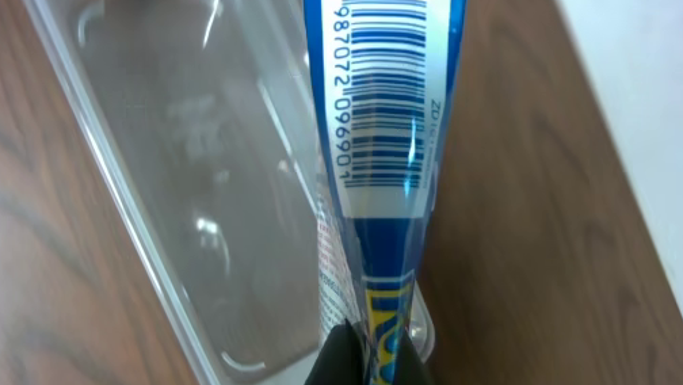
Prompt: Would you say the surface at 27,277 is behind the surface at 649,109, depth-wise, from the camera's view? Return a boolean.
Response: False

Prompt: Would you say the surface at 73,106 is behind the surface at 544,269, depth-wise, from the camera's view? Return a boolean.
Response: False

Prompt: Would you say the surface at 103,350 is behind the surface at 511,90, depth-wise, from the camera's view? Return a boolean.
Response: False

Prompt: The surface at 87,216 — depth (cm)?
Response: 29.8 cm

Prompt: How far is the surface at 511,90 away from the surface at 544,269 (cm)?
Response: 18.7 cm

